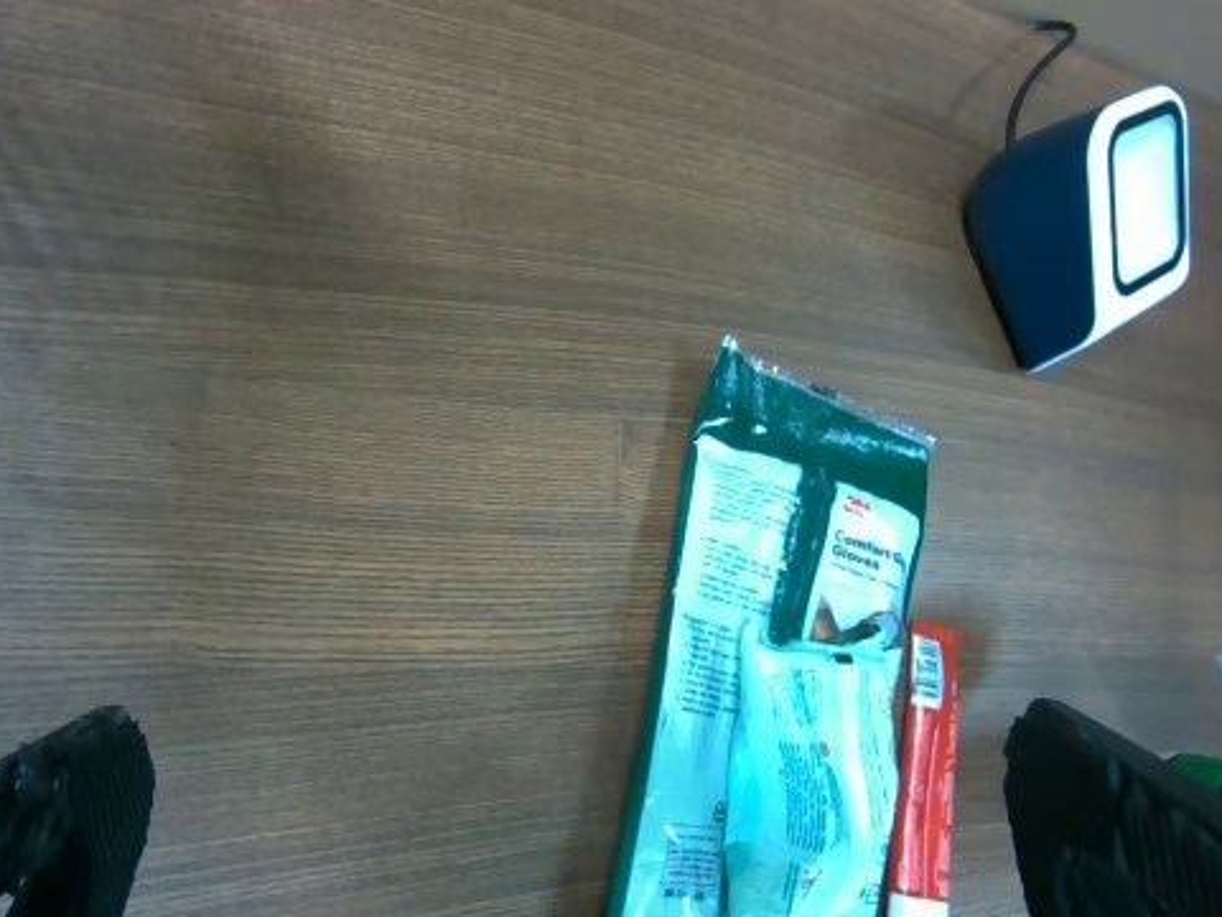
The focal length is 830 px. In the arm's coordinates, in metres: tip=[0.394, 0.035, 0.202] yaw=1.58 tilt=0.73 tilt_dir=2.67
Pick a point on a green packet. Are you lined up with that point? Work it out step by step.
Green packet: pixel (808, 469)
Spot straight below the gripper: (342, 656)
Offset right in the image ≈ 0.197 m
Offset up in the image ≈ 0.079 m
Image right, in the arm's axes = (cos(yaw), sin(yaw)) = (cos(1.58), sin(1.58)) = (-0.009, 1.000)
Image up, in the arm's axes = (-sin(yaw), cos(yaw)) = (-1.000, -0.009)
Move = offset right × image right + offset up × image up = 0.197 × (-0.009, 1.000) + 0.079 × (-1.000, -0.009) = (-0.081, 0.196) m
New position = tip + move = (0.394, 0.035) + (-0.081, 0.196) = (0.313, 0.231) m
Distance to move = √((-0.081)² + 0.196²) = 0.212 m
Lined up (within 0.02 m)? 0.212 ≥ 0.02, so no
